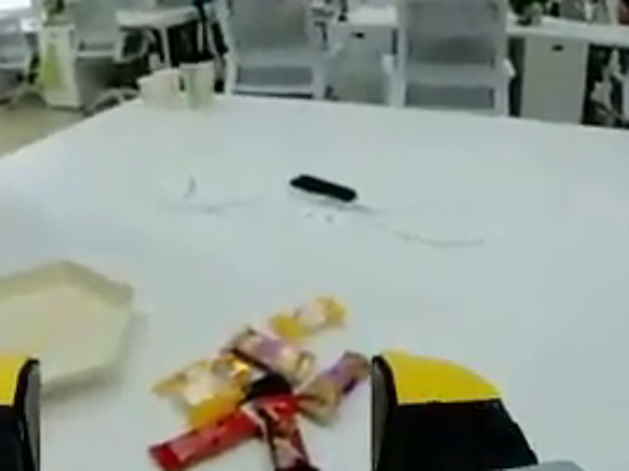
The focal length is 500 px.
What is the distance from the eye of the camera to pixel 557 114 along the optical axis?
8.534 feet

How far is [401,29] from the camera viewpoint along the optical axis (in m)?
1.842

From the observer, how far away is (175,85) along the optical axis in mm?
1241

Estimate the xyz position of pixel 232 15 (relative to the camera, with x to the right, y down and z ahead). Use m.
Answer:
(-0.359, -1.004, 2.102)

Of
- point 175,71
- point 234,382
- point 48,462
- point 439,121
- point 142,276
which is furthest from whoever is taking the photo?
point 175,71

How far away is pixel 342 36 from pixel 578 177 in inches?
85.20

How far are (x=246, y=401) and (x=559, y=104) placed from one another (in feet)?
9.015

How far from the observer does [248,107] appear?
3.983 ft

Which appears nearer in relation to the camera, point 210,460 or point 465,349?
point 210,460

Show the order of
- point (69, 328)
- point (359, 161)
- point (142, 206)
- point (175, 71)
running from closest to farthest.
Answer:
point (69, 328) < point (142, 206) < point (359, 161) < point (175, 71)

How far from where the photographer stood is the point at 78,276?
53.3 centimetres

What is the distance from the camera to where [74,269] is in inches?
21.02

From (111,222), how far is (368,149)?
1.647 feet

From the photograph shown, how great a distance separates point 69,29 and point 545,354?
408.9cm

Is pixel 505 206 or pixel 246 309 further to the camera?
pixel 505 206

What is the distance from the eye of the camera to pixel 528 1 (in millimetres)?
2729

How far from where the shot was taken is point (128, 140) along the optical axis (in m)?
1.012

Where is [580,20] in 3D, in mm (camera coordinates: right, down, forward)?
(2119, -1461, 3168)

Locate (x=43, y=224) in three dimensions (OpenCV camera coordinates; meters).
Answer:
(-0.400, -0.003, 0.670)

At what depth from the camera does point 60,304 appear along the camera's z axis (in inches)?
20.08

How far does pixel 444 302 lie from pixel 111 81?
412.5 cm

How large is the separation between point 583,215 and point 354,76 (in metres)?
2.226

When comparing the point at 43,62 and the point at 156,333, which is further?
the point at 43,62
